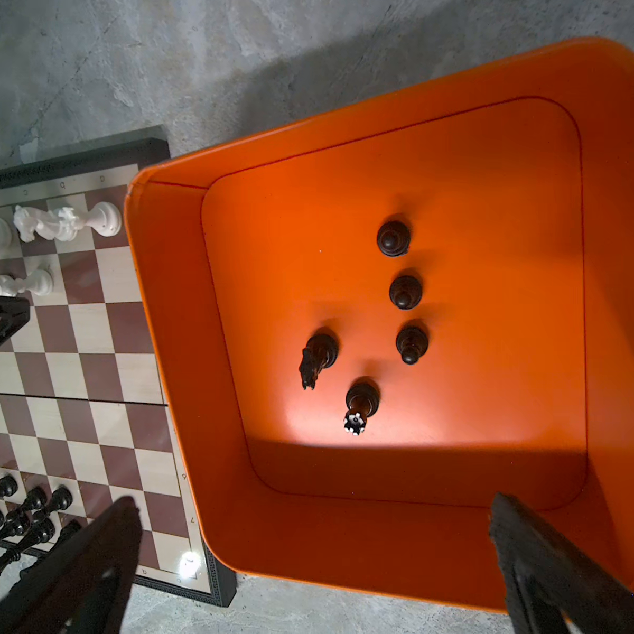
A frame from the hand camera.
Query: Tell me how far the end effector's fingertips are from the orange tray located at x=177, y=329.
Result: 4.4 inches
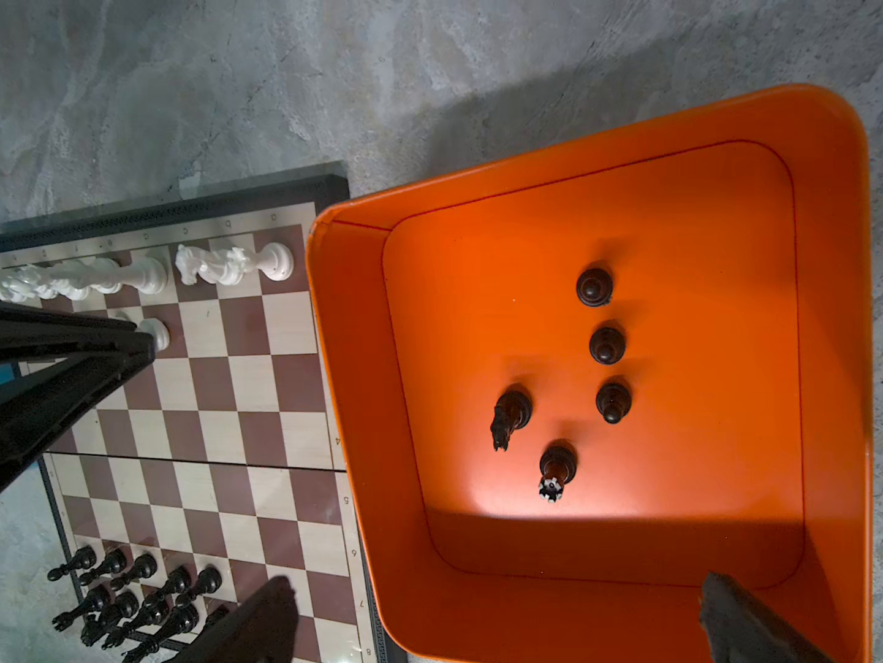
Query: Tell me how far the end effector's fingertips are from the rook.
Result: 4.0 inches
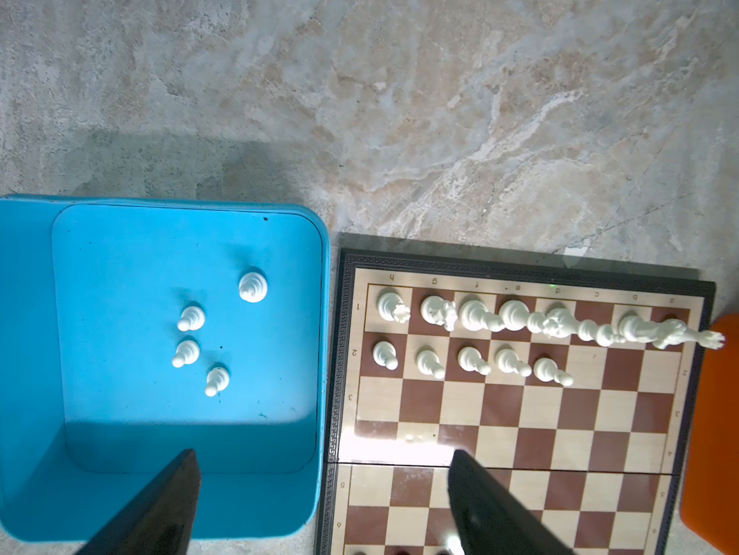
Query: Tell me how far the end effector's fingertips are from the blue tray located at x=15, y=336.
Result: 8.0 inches
